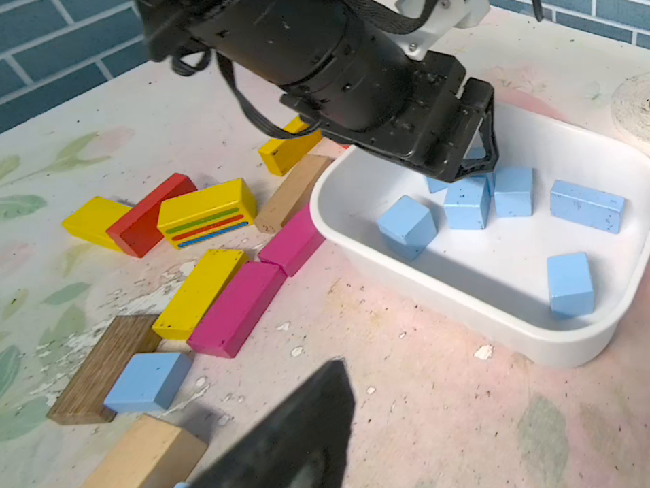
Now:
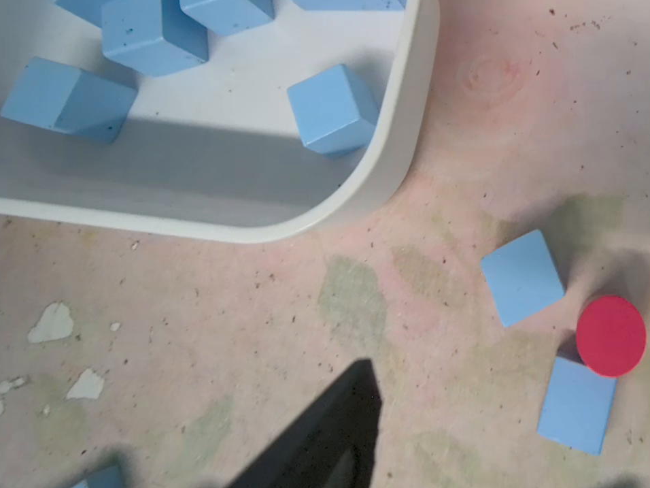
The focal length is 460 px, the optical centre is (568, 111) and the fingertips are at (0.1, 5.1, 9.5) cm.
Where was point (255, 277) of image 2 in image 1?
[476, 388]
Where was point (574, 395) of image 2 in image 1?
out of view
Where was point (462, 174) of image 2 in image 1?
[642, 363]
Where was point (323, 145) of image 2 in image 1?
[558, 302]
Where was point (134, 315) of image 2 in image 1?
[386, 386]
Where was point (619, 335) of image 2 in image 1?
out of view
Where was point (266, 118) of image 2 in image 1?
[510, 276]
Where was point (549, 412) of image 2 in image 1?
out of view
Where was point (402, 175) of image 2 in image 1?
[603, 346]
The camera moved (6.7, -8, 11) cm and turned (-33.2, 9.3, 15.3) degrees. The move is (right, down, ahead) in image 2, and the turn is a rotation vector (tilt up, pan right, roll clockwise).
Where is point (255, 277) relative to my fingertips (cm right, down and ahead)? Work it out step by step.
Match in image 1: (476, 388)
Lens distortion: small
Corrected for the turn = (476, 388) rotated by (33.2, -9.3, -15.3) degrees = (450, 121)
Disparity in x = 450 - 255 = 195 px
Pixels from centre = 450 - 568 = -118 px
Depth = (focal length × move right - pixels from centre × move ahead) / disparity = (460 × 6.7 - (-118) × 11) / 195 = (3082 - (-1298)) / 195 = 4380 / 195 = 22.5 cm
Right of the camera ≈ -15.4 cm
Down from the camera ≈ 7.6 cm
From the fingertips = (right, down, depth) - fingertips = (-15.4, 7.6, 22.5) - (0.1, 5.1, 9.5) = (-15.5, 2.5, 13.0) cm
Would closing now pinch that exact spot? no
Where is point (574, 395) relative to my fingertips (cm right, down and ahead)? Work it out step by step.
Match in image 1: out of view, so can't triangulate
Depth ≈ 20.3 cm
Right of the camera ≈ 0.2 cm
Down from the camera ≈ 11.7 cm
From the fingertips = (right, down, depth) - fingertips = (0.2, 11.7, 20.3) - (0.1, 5.1, 9.5) = (0.1, 6.6, 10.8) cm
Would closing now pinch that exact spot? no
